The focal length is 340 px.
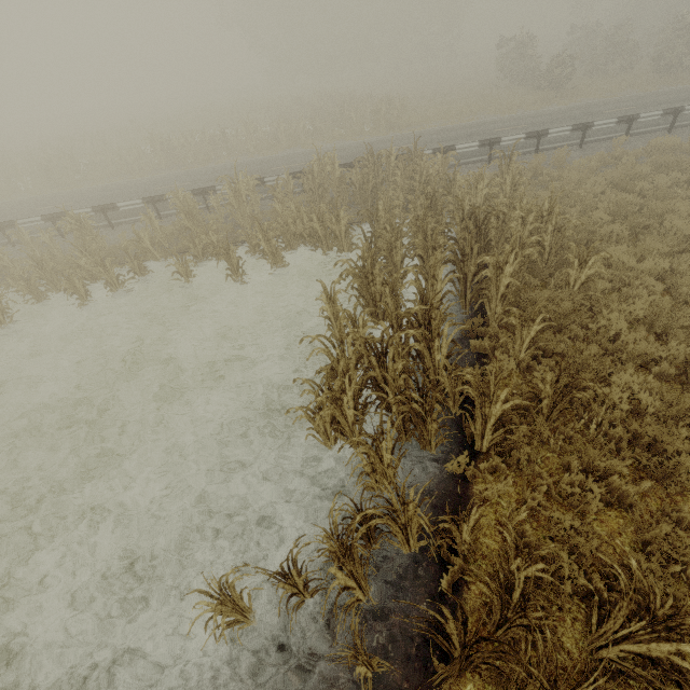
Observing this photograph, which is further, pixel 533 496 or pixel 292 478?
pixel 292 478

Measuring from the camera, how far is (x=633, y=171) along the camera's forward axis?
11.6m

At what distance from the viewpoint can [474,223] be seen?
7.80 meters

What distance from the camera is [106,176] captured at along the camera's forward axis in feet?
73.8

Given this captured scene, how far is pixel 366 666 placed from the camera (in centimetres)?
340

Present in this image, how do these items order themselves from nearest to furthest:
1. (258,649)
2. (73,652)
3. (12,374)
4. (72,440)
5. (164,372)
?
(258,649)
(73,652)
(72,440)
(164,372)
(12,374)

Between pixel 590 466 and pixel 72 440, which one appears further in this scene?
pixel 72 440

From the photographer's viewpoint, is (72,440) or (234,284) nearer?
(72,440)

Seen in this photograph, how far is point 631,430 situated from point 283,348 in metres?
6.61

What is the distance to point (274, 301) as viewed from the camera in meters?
10.1

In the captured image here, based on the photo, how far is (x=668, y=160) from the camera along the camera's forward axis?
11.8m

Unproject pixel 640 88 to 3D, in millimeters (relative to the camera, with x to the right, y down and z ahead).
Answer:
(19314, -16711, 22516)

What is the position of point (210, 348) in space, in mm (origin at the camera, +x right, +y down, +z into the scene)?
(-3471, 98, 8922)

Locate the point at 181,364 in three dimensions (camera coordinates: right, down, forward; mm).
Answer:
(-4061, 496, 8578)

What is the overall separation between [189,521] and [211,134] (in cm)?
2518

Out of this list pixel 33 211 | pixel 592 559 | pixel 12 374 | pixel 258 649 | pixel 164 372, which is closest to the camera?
pixel 592 559

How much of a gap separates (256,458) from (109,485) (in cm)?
279

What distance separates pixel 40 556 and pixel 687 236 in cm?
1494

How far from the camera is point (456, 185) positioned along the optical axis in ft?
35.5

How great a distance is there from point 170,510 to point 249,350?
3.90m

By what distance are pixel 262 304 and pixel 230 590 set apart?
298 inches
